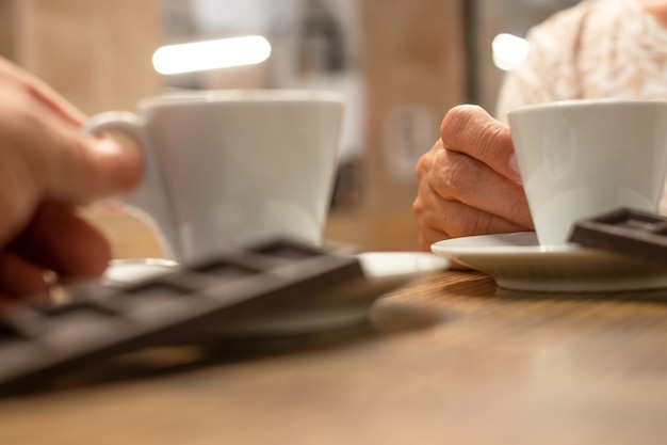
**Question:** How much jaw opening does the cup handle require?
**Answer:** Around 2.0 cm.

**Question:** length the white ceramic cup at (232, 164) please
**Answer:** Around 10.0 cm.

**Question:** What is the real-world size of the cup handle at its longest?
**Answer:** Around 6.6 cm.

